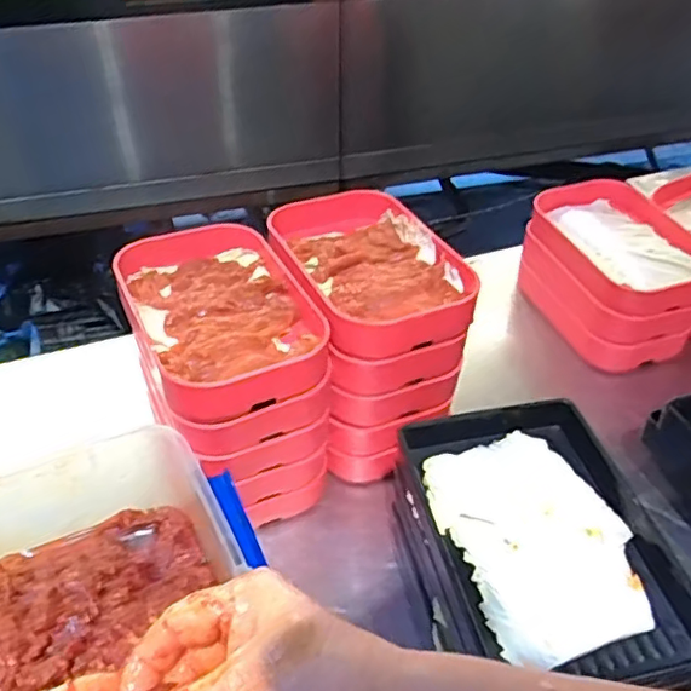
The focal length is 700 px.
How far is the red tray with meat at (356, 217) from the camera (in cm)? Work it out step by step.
Endpoints: (332, 194), (425, 345)
True size ≈ 14.5 cm
Size in the image = sqrt((425 - 332)^2 + (345 - 194)^2) = 177 px
Distance from the camera = focal length * true size / size in the image = 700 * 14.5 / 177 = 57.3 cm
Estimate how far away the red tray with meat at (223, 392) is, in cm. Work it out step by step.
Endpoints: (181, 230), (248, 413)
True size ≈ 14.8 cm
Size in the image = sqrt((248 - 181)^2 + (413 - 230)^2) = 195 px
Distance from the camera = focal length * true size / size in the image = 700 * 14.8 / 195 = 53.1 cm
